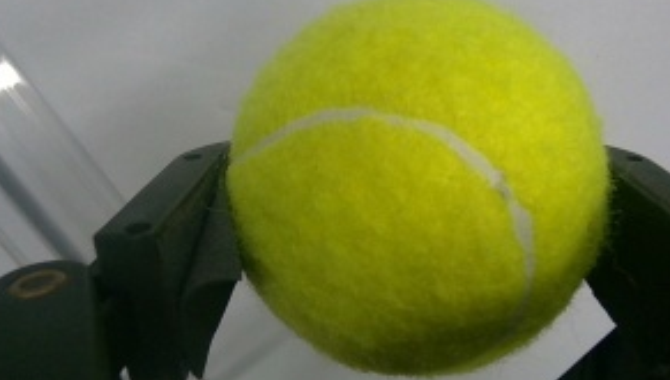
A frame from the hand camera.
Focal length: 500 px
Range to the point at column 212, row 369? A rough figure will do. Around 18 cm
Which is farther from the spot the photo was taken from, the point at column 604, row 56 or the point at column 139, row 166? The point at column 604, row 56
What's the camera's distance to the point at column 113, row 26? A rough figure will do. Around 18 cm
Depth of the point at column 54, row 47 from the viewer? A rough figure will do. Around 18 cm
